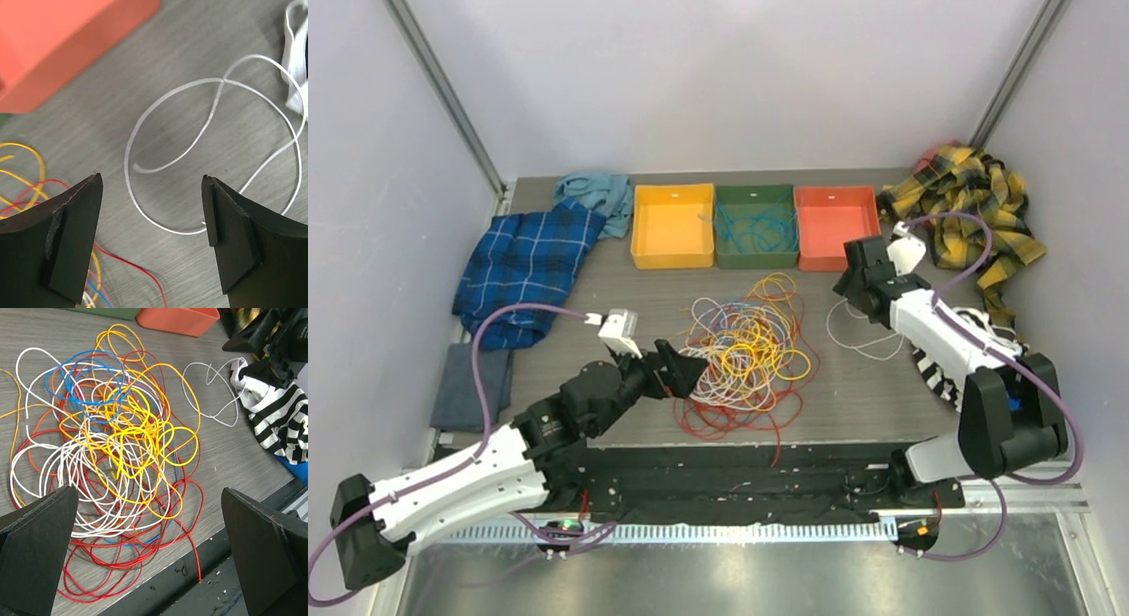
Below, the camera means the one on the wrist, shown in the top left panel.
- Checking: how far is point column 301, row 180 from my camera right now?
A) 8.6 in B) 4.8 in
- A) 8.6 in
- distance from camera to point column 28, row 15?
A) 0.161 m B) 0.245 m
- B) 0.245 m
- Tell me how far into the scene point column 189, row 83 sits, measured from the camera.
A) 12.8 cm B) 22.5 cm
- B) 22.5 cm
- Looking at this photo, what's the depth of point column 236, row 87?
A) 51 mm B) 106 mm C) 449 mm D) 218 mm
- D) 218 mm
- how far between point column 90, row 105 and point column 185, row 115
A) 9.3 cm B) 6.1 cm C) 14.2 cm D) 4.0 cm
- A) 9.3 cm
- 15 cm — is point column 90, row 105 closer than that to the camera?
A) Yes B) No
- B) No
